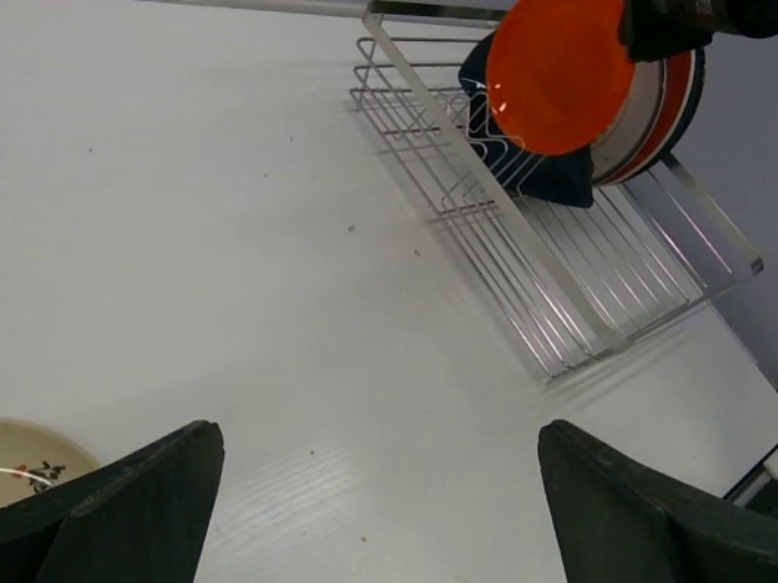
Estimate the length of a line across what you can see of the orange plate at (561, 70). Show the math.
Physical span ≈ 13.9 cm
Edge pixels: (487, 77), (631, 77)
Apparent span = 631 - 487 = 144 px
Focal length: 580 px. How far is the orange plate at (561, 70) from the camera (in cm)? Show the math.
Depth = focal length * physical span / apparent span = 580 * 13.9 / 144 = 56.0 cm
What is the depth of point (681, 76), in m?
0.550
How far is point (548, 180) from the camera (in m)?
0.593
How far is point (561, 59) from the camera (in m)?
0.533
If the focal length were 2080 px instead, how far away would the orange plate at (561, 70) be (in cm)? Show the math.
Depth = focal length * physical span / apparent span = 2080 * 13.9 / 144 = 200.8 cm
